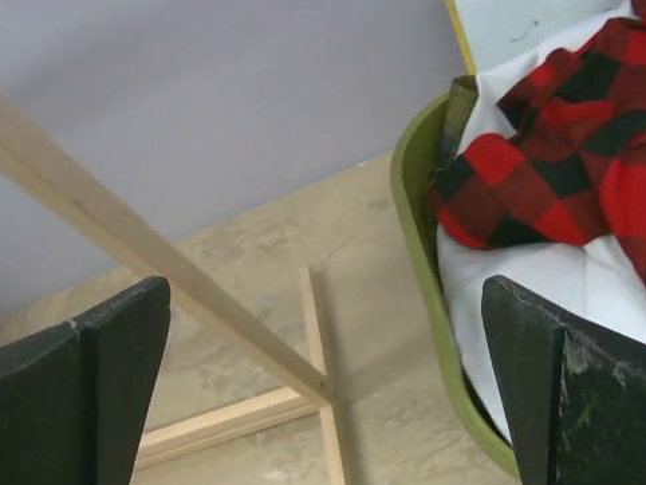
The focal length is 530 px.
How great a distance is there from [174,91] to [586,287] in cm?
41.4

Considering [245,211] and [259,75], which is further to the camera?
[245,211]

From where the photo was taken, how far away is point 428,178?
0.380 meters

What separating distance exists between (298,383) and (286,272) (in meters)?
0.183

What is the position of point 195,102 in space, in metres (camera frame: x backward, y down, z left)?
(-0.529, -0.141, 0.129)

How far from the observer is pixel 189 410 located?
520 mm

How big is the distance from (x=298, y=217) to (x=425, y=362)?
0.232 m

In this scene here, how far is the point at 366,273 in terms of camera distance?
522 mm

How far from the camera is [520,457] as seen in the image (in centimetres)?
12.4

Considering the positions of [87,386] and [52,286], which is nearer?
[87,386]

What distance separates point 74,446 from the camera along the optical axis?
0.095m

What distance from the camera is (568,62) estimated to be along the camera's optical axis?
317 mm

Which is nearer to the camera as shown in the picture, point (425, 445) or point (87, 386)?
point (87, 386)

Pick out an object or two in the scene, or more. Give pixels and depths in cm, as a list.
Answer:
- shirt (642,131): 26.4 cm

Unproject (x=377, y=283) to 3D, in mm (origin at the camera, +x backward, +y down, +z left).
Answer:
(-511, 39, -53)

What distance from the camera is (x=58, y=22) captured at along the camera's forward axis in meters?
0.455

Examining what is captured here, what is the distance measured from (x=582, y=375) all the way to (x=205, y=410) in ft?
1.547

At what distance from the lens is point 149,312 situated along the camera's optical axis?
0.133 metres
